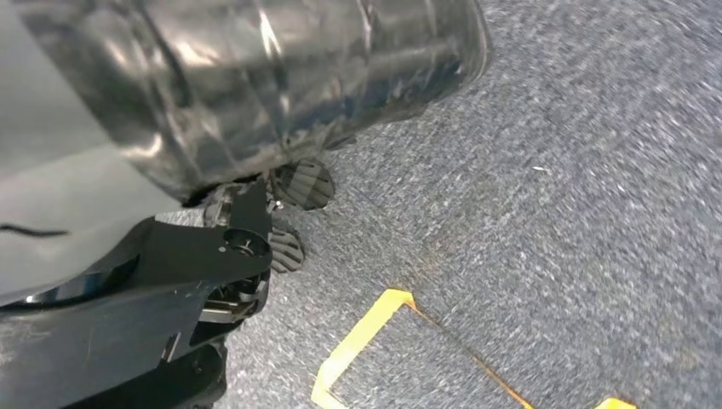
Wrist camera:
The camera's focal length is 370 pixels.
<question>In this picture, how far from the camera is the surface at (322, 355) (millimeters)? Leave out the unit.</question>
<answer>253</answer>
<question>Answer this for the image: the surface at (600, 281) closer to the camera than the tape @ (362, 346)? True or false?</question>
<answer>true</answer>
<question>the depth at the surface at (424, 160) (millimeters)? Leave out the unit.</question>
<answer>208</answer>
